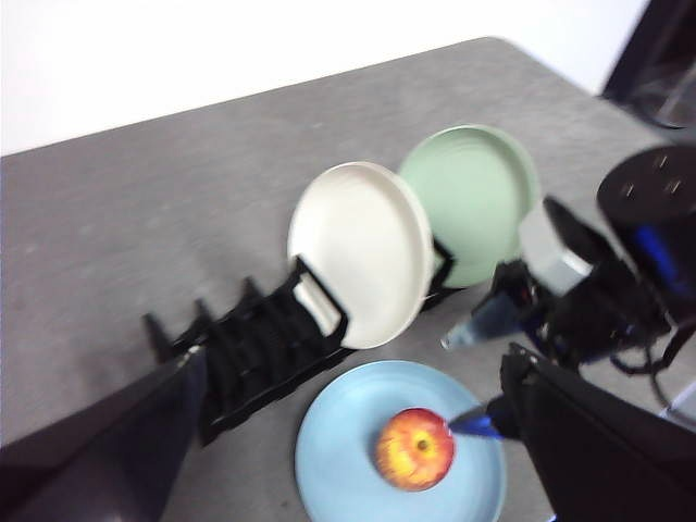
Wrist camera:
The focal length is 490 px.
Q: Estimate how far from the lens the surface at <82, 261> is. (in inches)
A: 24.7
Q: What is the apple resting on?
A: The apple is resting on the light blue plate.
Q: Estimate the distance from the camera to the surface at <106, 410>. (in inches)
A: 3.7
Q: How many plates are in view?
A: Three plates
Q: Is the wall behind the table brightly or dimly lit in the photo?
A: The wall is very bright and looks almost pure white.
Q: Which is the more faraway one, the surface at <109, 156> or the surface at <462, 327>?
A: surface at <109, 156>
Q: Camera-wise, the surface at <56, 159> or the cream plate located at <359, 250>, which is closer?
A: cream plate located at <359, 250>
